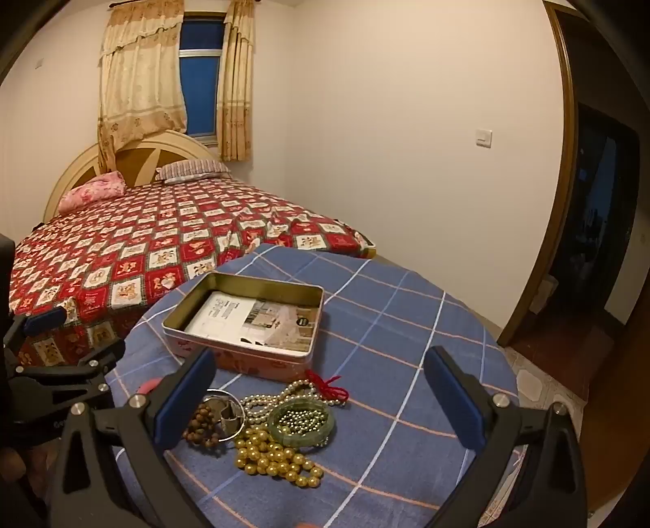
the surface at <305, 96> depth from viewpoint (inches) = 74.8
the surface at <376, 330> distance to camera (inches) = 14.5
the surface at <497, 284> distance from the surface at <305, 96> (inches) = 87.3
